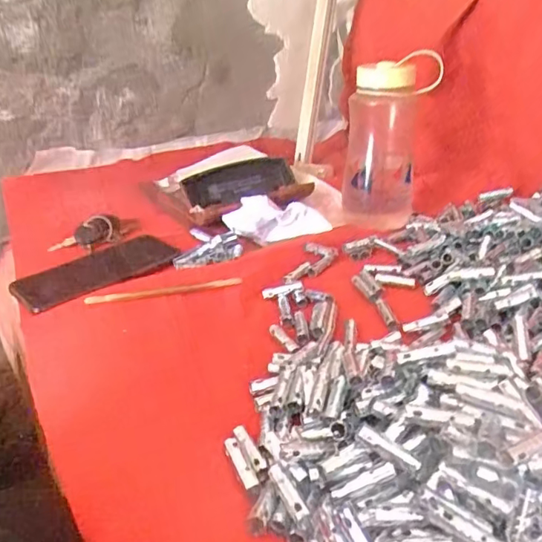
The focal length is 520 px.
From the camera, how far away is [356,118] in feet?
2.080

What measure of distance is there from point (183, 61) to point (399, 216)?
1.301 feet

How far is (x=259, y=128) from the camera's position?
0.893 meters

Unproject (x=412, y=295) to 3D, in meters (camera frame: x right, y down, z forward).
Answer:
(0.139, 0.024, 0.508)

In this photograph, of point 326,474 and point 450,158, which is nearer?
point 326,474

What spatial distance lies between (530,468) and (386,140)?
47.0cm

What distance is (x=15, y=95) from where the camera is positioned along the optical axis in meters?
0.681

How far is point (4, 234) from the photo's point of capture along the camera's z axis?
2.331 ft

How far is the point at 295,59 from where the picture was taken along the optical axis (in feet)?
2.914

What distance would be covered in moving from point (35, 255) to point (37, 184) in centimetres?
10.0

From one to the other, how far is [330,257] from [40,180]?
0.438 meters

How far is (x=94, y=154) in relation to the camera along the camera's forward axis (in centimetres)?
75.0

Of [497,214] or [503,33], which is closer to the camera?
[497,214]

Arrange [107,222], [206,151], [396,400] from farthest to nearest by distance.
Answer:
[206,151] > [107,222] > [396,400]

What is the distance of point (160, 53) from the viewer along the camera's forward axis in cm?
79.9

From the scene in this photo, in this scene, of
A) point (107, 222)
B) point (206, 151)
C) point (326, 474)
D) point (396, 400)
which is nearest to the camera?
point (326, 474)

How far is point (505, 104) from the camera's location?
0.695 meters

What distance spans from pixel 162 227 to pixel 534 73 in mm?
508

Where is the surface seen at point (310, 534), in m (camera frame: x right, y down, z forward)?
(0.022, 0.143, 0.281)

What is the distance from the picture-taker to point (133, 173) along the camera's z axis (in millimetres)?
804

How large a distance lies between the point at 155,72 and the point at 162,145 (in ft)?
0.356

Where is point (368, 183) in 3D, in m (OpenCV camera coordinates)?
(0.119, -0.107, 0.632)

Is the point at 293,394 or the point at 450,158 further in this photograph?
the point at 450,158
